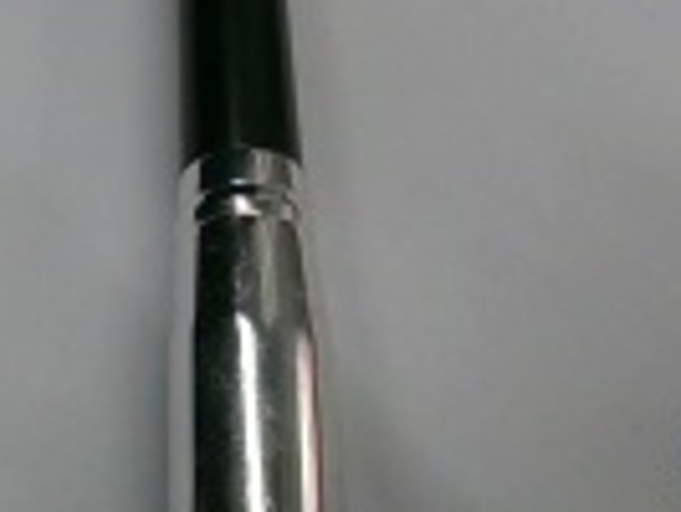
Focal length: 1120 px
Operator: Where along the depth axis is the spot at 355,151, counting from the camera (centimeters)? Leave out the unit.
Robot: 17.1
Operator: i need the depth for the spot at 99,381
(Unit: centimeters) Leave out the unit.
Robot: 14.6
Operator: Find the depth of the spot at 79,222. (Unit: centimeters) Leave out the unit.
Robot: 15.6
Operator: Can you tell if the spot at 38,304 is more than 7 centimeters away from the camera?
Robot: yes
